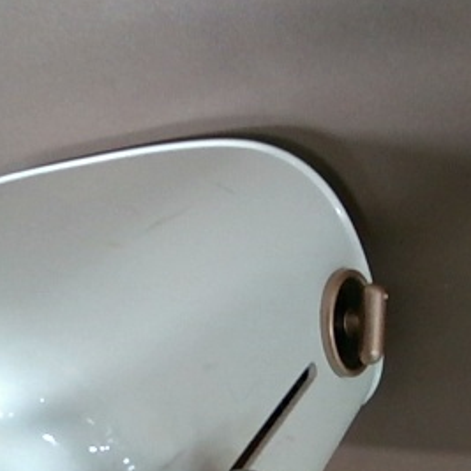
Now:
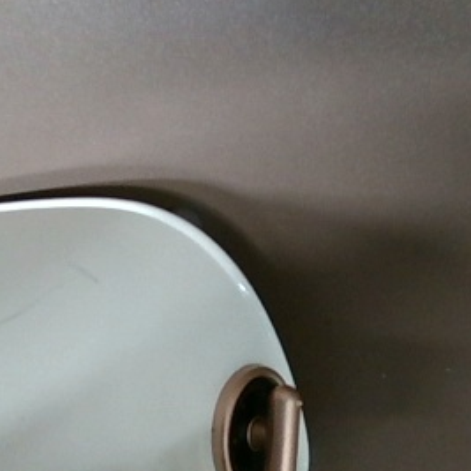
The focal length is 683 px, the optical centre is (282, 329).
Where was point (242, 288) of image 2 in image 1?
[337, 209]
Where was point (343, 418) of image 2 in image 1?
[411, 325]
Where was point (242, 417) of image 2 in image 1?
[339, 309]
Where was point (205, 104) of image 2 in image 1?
[308, 61]
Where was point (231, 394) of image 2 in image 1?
[333, 288]
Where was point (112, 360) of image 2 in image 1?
[254, 251]
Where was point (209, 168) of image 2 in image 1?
[307, 114]
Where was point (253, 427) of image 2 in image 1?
[347, 317]
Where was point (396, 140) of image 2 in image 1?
[464, 83]
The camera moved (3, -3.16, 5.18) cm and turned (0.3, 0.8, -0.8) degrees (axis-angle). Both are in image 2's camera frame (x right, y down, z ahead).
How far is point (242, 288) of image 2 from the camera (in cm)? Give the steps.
In image 1: (337, 209)
Lens distortion: small
Without the rotation = (337, 209) rotated by (-0.3, -0.8, 0.8) degrees = (329, 214)
Shift in x = 329 - 242 = 87 px
Pixels from centre = 329 - 282 = 47 px
Depth = (focal length · move right - pixels from centre · move ahead) / shift = (683 · 3 - 47 · 5.18) / 87 = (2049 - 243.46) / 87 = 1805.54 / 87 = 20.8 cm
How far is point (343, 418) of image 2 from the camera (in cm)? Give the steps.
In image 1: (411, 325)
Lens distortion: small
Without the rotation = (411, 325) rotated by (-0.3, -0.8, 0.8) degrees = (401, 330)
Shift in y = 330 - 418 = -88 px
Pixels from centre = 330 - 329 = 1 px
Depth = (focal length · move down - pixels from centre · move ahead) / shift = (683 · (-3.16) - 1 · 5.18) / (-88) = (-2158.28 - 5.18) / (-88) = -2163.46 / (-88) = 24.6 cm
